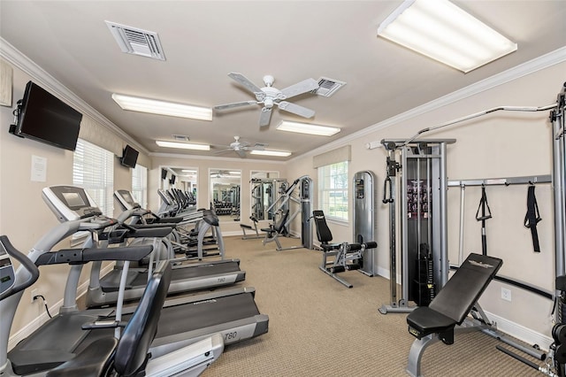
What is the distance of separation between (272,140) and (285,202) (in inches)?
74.0

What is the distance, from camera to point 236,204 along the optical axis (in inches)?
288

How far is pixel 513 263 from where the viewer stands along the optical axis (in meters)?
2.08

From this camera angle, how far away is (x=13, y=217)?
1.84 m

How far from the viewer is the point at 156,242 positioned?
113 inches

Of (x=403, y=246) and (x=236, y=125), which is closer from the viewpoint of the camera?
(x=403, y=246)

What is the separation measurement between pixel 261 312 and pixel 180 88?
8.58ft

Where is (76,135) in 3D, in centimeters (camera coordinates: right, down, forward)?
(-223, -57, 239)

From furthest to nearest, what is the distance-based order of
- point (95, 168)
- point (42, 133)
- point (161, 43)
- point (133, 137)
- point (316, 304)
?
point (133, 137) > point (95, 168) > point (316, 304) > point (42, 133) > point (161, 43)

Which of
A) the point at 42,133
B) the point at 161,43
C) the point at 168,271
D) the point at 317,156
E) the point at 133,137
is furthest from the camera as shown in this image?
the point at 317,156

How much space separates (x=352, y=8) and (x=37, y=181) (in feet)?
9.89

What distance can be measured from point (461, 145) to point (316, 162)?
322cm

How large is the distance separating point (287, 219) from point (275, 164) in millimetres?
2444

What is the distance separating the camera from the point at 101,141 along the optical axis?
3193 millimetres

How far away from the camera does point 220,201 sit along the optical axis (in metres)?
7.22

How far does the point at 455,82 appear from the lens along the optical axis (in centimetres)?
228

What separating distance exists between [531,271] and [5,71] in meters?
4.65

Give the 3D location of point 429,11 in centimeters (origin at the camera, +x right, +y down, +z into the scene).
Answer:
(90, -110, 137)

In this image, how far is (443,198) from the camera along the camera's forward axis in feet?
7.84

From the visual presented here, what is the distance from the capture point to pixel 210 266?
345 cm

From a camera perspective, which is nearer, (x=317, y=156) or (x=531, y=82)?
(x=531, y=82)

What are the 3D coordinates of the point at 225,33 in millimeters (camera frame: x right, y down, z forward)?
(-404, -1099, 1564)

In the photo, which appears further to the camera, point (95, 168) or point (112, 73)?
point (95, 168)
